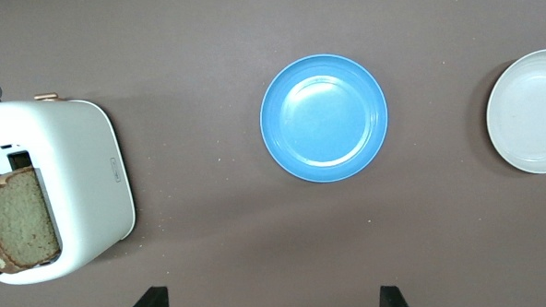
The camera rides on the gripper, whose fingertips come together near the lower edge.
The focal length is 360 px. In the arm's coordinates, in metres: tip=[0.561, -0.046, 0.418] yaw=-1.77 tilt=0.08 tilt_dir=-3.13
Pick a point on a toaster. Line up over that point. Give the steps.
Toaster: at (65, 138)
Going straight down, the gripper lands at: (287, 156)
Error right in the image: about -0.271 m
Error up in the image: about 0.047 m
Image right, in the arm's axes = (cos(yaw), sin(yaw)) = (cos(-1.77), sin(-1.77)) = (-0.198, -0.980)
Image up, in the arm's axes = (-sin(yaw), cos(yaw)) = (0.980, -0.198)
Move = error right * image right + error up * image up = -0.271 * (-0.198, -0.980) + 0.047 * (0.980, -0.198) = (0.100, 0.256) m
Target = tip + move = (0.561, -0.046) + (0.100, 0.256) = (0.661, 0.210) m
Distance to move = sqrt(0.100^2 + 0.256^2) = 0.275 m
Already lined up (within 0.02 m)? 0.275 >= 0.02, so no
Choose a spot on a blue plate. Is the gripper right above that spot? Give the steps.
Blue plate: at (325, 108)
Going straight down, the gripper lands at: (287, 156)
Error right in the image: about 0.061 m
Error up in the image: about 0.075 m
Image right, in the arm's axes = (cos(yaw), sin(yaw)) = (cos(-1.77), sin(-1.77)) = (-0.198, -0.980)
Image up, in the arm's axes = (-sin(yaw), cos(yaw)) = (0.980, -0.198)
Move = error right * image right + error up * image up = 0.061 * (-0.198, -0.980) + 0.075 * (0.980, -0.198) = (0.061, -0.075) m
Target = tip + move = (0.561, -0.046) + (0.061, -0.075) = (0.622, -0.121) m
Distance to move = sqrt(0.061^2 + (-0.075)^2) = 0.097 m
Lined up (within 0.02 m)? 0.097 >= 0.02, so no
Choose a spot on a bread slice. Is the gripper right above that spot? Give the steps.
Bread slice: at (29, 242)
Going straight down, the gripper lands at: (287, 156)
Error right in the image: about -0.290 m
Error up in the image: about -0.066 m
Image right, in the arm's axes = (cos(yaw), sin(yaw)) = (cos(-1.77), sin(-1.77)) = (-0.198, -0.980)
Image up, in the arm's axes = (-sin(yaw), cos(yaw)) = (0.980, -0.198)
Move = error right * image right + error up * image up = -0.290 * (-0.198, -0.980) + (-0.066) * (0.980, -0.198) = (-0.007, 0.297) m
Target = tip + move = (0.561, -0.046) + (-0.007, 0.297) = (0.554, 0.251) m
Distance to move = sqrt((-0.007)^2 + 0.297^2) = 0.297 m
Lined up (within 0.02 m)? 0.297 >= 0.02, so no
